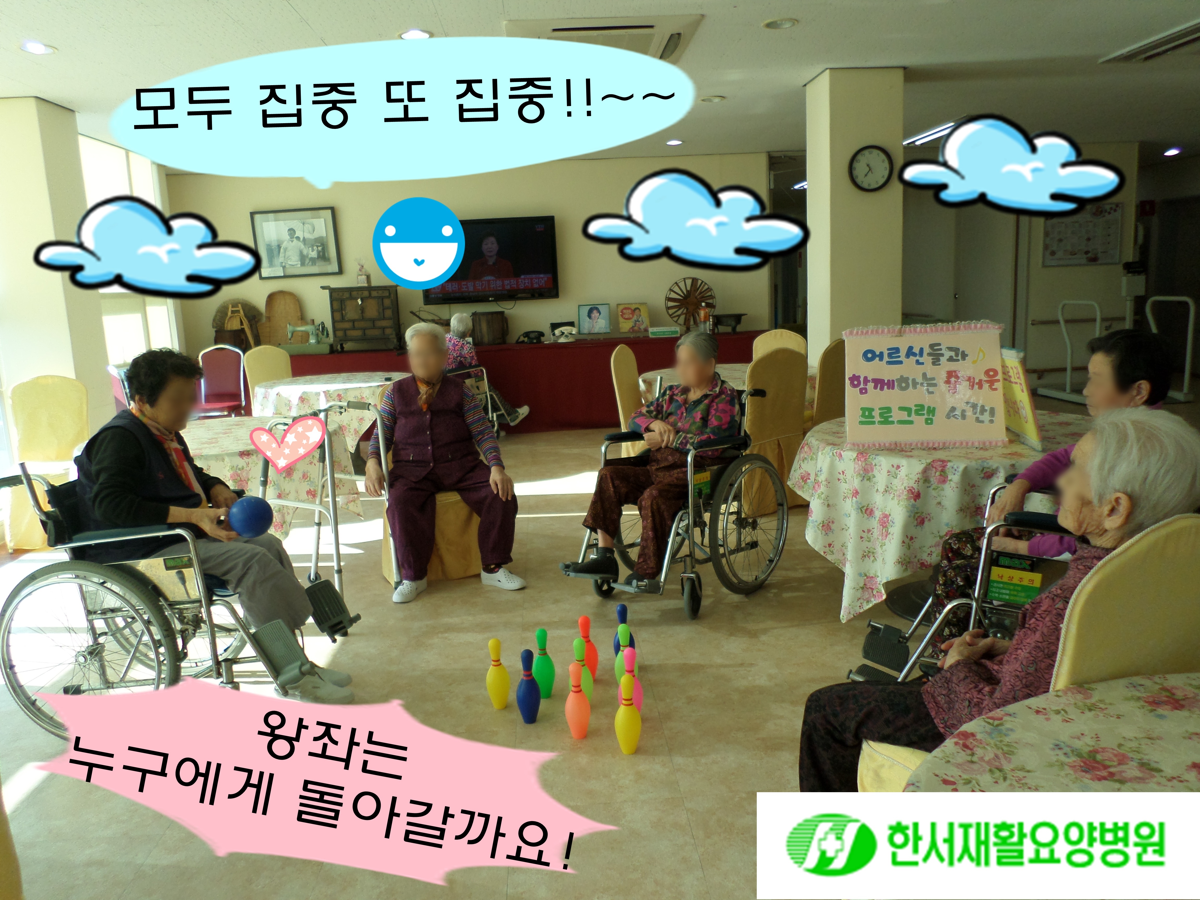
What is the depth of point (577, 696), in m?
2.48
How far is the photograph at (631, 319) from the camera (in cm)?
875.0
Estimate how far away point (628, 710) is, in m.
2.38
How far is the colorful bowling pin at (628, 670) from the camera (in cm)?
262.6
